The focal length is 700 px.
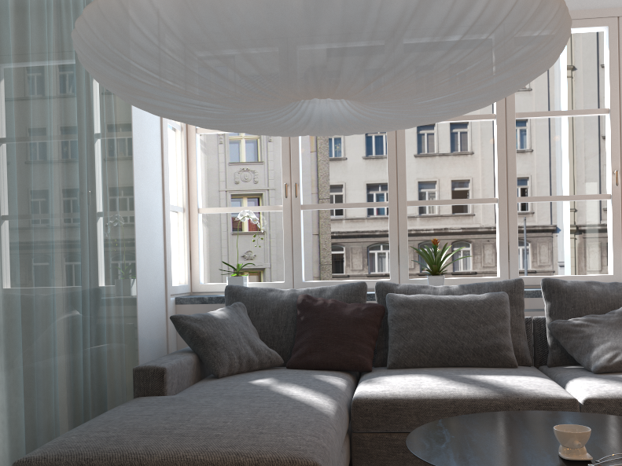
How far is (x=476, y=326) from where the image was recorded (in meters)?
3.56

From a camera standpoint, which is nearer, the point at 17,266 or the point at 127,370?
the point at 17,266

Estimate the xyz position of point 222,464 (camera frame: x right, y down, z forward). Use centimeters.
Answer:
(-26, 69, 202)

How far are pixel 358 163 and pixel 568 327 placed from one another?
191 feet

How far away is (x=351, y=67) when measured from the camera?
1758mm

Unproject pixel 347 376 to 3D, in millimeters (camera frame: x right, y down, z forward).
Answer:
(182, 725, 3461)

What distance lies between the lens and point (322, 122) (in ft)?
7.77

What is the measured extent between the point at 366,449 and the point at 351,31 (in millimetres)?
1909

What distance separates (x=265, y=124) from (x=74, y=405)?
151 cm

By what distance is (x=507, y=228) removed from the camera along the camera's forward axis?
439 cm

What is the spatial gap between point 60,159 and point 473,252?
56.1 meters

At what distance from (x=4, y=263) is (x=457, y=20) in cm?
175

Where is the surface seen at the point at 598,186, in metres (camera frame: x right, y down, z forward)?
(21.08, -3.38, 50.99)

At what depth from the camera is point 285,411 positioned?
2548 mm

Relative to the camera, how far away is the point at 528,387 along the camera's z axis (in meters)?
2.98

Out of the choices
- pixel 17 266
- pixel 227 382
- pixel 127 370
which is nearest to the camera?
pixel 17 266

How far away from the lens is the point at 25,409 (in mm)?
2547

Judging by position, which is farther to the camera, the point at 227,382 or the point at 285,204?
the point at 285,204

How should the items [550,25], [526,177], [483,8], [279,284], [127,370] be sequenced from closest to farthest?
[483,8] < [550,25] < [127,370] < [279,284] < [526,177]

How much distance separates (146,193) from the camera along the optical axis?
3.90 meters

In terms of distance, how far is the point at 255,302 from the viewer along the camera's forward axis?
3909 mm

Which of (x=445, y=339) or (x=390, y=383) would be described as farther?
(x=445, y=339)

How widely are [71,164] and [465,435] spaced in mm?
2009
